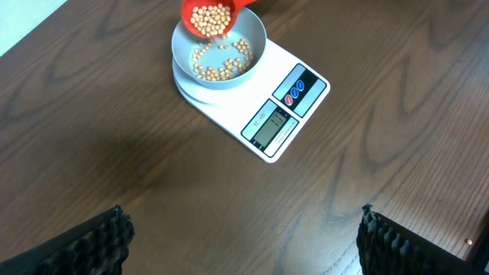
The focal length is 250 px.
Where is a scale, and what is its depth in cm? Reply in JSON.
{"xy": [262, 110], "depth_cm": 34.7}
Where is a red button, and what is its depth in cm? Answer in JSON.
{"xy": [289, 100], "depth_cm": 35.4}
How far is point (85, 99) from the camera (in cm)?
38.2
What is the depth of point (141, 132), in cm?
36.4
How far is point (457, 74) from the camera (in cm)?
37.9
